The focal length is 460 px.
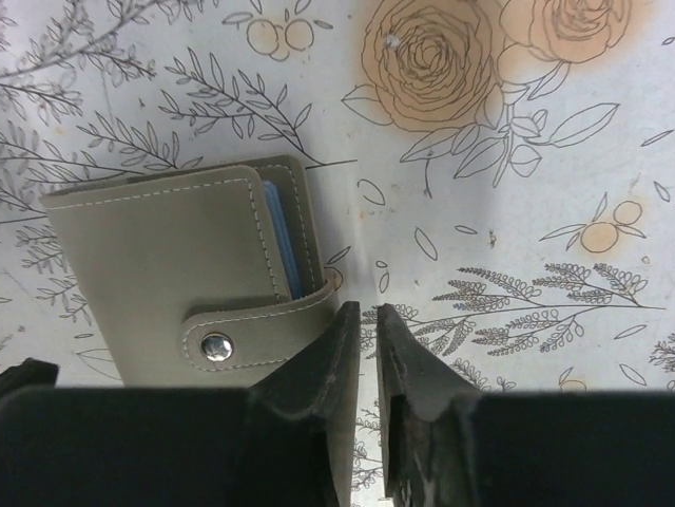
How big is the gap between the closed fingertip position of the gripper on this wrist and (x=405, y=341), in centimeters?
3.9

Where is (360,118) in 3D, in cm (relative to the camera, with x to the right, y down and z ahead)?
(0.7, -4.0, 13.7)

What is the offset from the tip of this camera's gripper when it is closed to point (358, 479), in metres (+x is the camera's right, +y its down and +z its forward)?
(-0.001, 0.075, 0.042)

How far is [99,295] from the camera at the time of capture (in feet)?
0.485

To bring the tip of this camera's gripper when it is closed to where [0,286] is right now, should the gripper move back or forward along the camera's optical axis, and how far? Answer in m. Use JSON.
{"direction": "forward", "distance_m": 0.027}

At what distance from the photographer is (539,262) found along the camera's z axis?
0.478ft

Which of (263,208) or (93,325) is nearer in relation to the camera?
(263,208)

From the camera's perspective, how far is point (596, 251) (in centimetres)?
14.2

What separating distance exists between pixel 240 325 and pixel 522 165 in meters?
0.098

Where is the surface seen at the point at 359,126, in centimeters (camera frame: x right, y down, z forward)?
(0.7, -3.8, 13.7)

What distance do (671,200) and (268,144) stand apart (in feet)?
0.412

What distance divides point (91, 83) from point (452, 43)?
0.355 feet

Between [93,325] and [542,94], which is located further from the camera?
[93,325]

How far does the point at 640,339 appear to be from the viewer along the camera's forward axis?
0.496ft

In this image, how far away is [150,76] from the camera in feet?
0.459

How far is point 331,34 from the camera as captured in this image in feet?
0.423

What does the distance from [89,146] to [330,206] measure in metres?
0.079

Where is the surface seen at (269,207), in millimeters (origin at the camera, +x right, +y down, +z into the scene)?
(-19, -13, 133)

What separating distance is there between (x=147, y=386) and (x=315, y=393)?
0.107 metres

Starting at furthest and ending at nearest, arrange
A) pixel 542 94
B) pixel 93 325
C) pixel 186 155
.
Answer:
pixel 93 325, pixel 186 155, pixel 542 94

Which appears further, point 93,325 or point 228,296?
point 93,325

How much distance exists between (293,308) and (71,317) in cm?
9.4

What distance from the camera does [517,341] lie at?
157 mm

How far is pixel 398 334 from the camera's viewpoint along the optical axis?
0.114 m

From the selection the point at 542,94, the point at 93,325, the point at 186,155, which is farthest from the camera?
the point at 93,325

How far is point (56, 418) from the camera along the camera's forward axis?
34mm

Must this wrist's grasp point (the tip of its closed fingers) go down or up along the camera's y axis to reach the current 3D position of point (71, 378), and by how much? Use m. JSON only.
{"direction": "down", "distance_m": 0.030}
